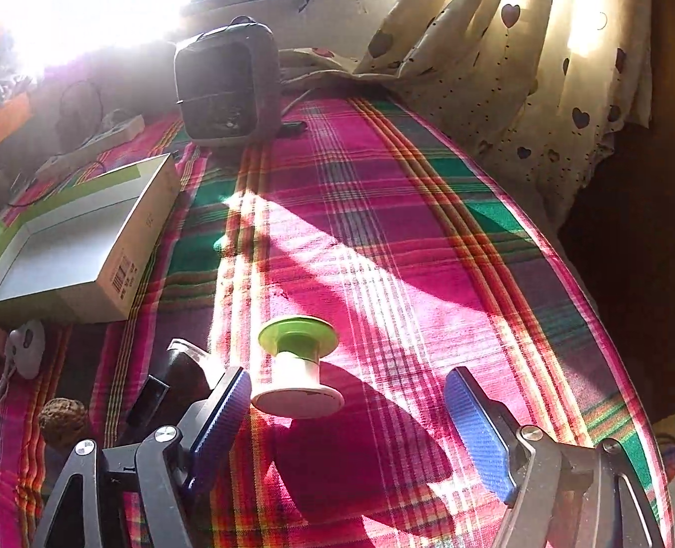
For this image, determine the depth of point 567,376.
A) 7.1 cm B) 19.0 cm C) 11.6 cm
C
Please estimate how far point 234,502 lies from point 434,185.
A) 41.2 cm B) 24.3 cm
B
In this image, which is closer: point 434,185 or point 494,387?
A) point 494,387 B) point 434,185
A
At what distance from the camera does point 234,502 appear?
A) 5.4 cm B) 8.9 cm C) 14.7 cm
B
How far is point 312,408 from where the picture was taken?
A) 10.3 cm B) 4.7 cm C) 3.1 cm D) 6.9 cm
A
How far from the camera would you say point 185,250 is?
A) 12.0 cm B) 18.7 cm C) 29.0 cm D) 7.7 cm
B
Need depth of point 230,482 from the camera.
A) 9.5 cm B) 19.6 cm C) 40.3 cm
A
